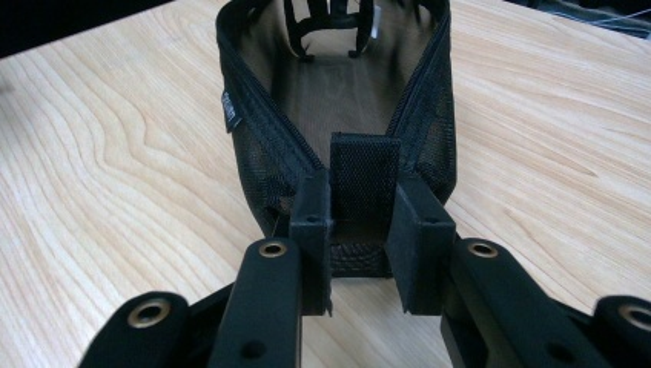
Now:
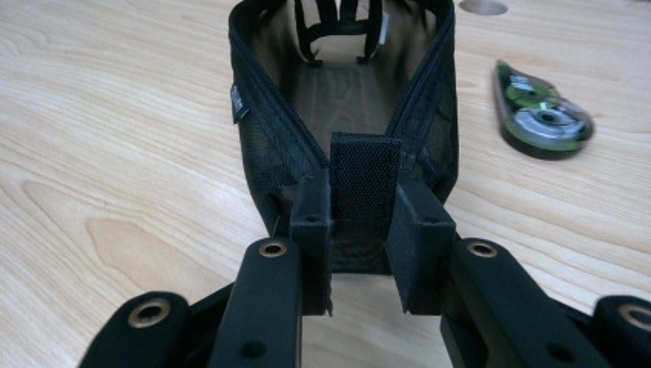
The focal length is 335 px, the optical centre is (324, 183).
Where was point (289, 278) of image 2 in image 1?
on the gripper
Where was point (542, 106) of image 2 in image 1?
out of view
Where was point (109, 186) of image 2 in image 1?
out of view
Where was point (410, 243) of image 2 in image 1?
on the gripper
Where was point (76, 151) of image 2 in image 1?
out of view
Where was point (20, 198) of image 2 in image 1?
out of view
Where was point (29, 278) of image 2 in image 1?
out of view
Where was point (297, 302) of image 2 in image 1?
on the gripper
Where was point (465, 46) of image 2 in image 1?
out of view
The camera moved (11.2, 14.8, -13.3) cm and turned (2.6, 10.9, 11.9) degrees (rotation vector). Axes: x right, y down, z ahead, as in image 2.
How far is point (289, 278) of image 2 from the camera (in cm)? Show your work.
Match in image 1: it moves with the camera, so can't triangulate
Estimated depth ≈ 6.3 cm
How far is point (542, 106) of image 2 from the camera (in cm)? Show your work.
Match in image 1: out of view, so can't triangulate
Estimated depth ≈ 20.8 cm
